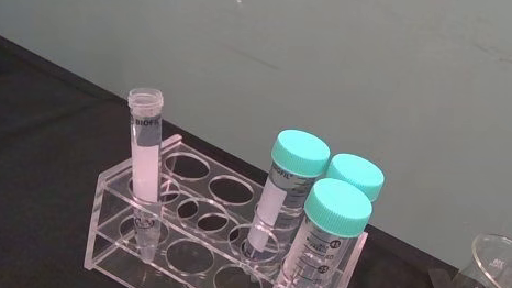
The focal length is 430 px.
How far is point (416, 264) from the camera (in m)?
0.393
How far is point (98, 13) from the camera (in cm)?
83.9
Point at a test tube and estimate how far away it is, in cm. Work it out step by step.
Location: (147, 158)
Opposite edges: (132, 175), (159, 175)
Size in pixels = 159 − 132 = 27 px
Real size ≈ 1.6 cm
Distance from the camera = focal length × real size / size in pixels = 430 × 1.6 / 27 = 25.5 cm
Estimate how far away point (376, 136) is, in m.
0.778
